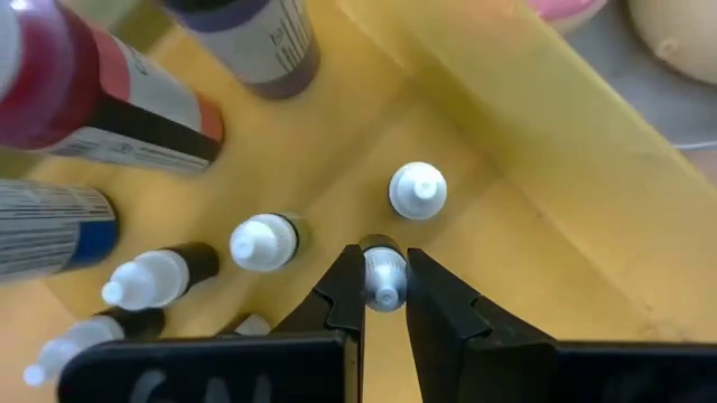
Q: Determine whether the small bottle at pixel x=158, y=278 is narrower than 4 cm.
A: Yes.
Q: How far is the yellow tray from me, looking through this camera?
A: The depth of the yellow tray is 13.6 cm.
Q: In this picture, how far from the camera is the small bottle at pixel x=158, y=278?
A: The depth of the small bottle at pixel x=158, y=278 is 10.8 cm.
